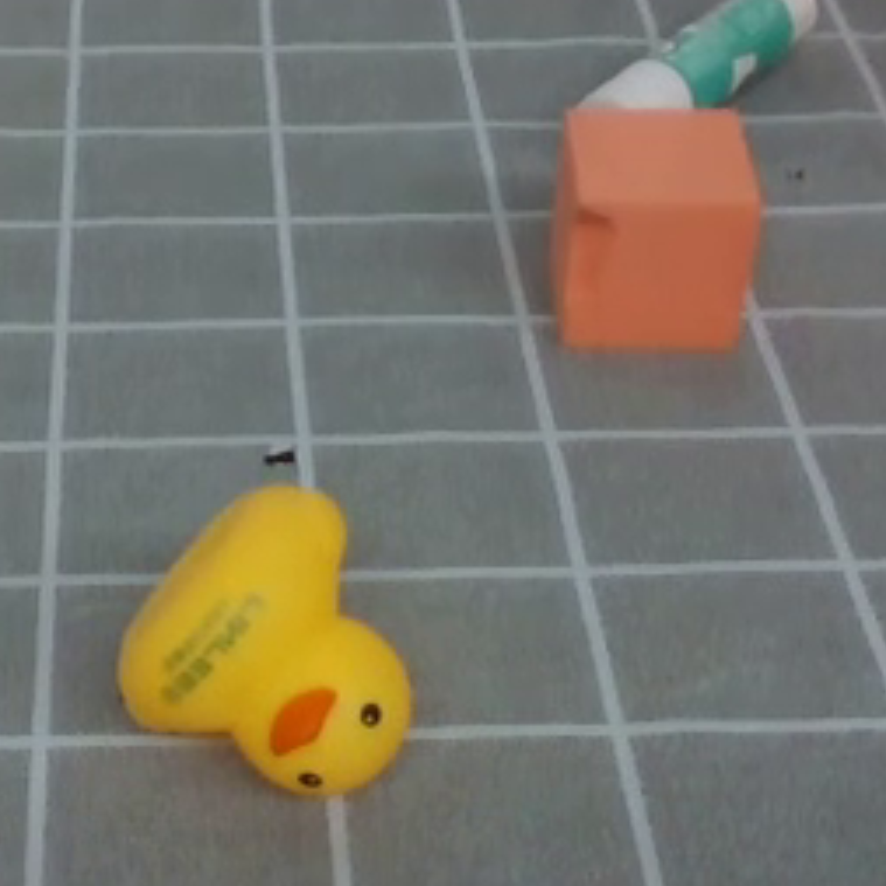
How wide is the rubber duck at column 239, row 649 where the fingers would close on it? 4.3 centimeters
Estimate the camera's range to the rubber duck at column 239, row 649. 33.2 centimeters
